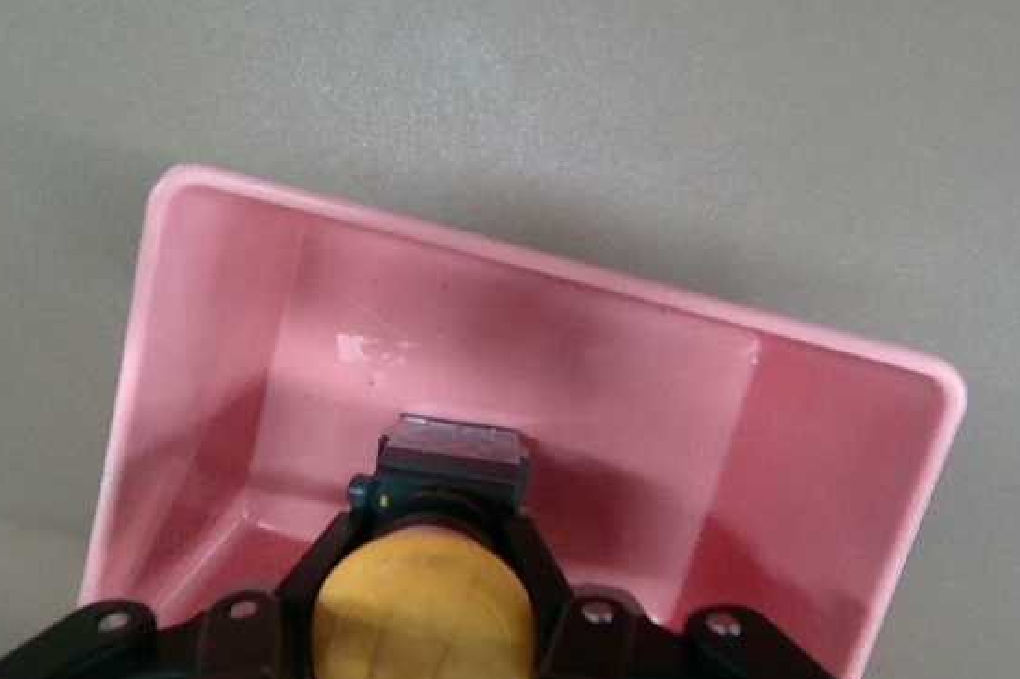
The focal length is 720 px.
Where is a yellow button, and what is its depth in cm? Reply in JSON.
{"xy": [421, 648], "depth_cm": 11.7}
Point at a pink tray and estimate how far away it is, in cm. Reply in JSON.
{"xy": [736, 454], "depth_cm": 19.1}
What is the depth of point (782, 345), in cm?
18.2
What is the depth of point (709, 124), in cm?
18.5
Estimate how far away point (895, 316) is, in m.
0.192
